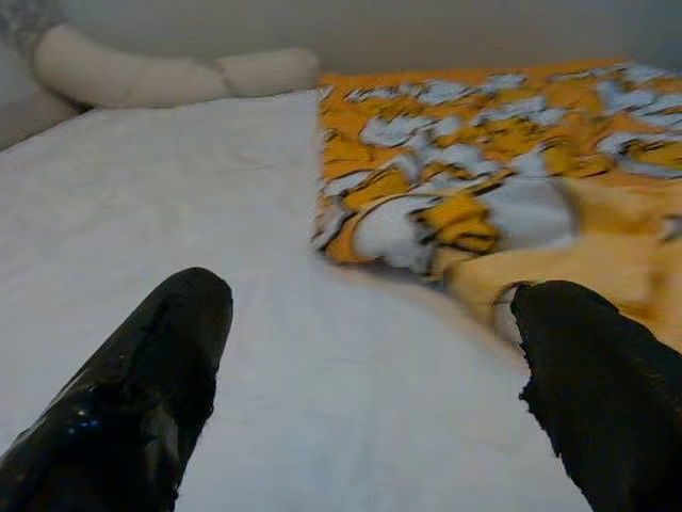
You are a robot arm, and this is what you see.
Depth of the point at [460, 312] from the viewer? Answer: It's roughly 378mm from the lens.
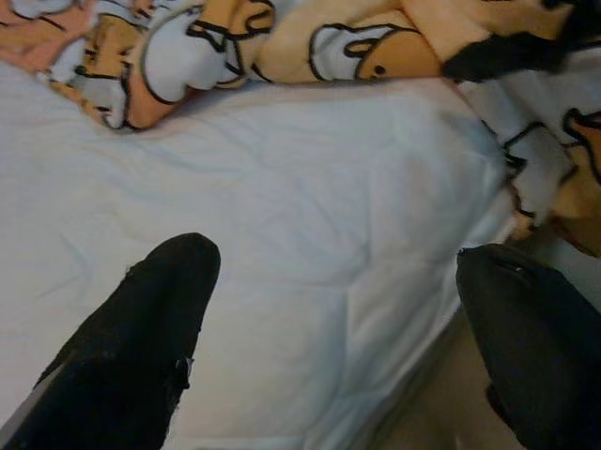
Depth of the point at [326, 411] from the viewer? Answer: It's roughly 283mm from the lens.
